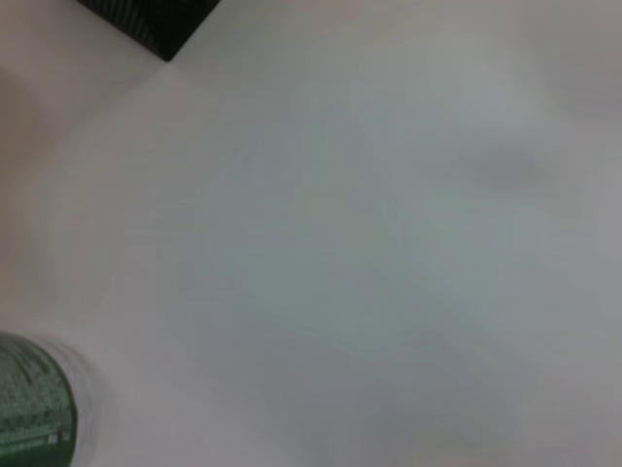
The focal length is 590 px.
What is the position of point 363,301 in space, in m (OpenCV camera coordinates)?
(0.021, 0.023, 0.208)

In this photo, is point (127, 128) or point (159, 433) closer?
point (159, 433)

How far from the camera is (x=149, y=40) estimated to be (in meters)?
0.219

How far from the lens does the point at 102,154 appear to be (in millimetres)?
224

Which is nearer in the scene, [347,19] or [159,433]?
[159,433]

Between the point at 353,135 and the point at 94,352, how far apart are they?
12.1cm

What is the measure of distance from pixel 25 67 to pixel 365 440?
190 mm

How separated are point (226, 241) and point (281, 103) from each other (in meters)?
0.057

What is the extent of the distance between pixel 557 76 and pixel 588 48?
0.017m

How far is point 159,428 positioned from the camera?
202mm

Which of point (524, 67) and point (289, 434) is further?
point (524, 67)

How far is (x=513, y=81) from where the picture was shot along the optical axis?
0.734 ft

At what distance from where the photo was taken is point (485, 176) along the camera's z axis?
21.6 centimetres

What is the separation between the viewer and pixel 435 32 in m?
0.230

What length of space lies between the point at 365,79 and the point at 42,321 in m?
0.148

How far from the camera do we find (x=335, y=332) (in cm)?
20.6

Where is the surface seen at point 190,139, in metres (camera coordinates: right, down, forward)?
(-0.043, -0.036, 0.224)

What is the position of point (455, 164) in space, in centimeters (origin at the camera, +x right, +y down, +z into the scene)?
(5.5, -2.6, 21.7)

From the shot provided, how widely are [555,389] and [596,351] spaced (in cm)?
1.9

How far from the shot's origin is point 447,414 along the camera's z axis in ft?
0.652

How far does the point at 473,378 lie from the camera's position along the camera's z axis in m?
0.201
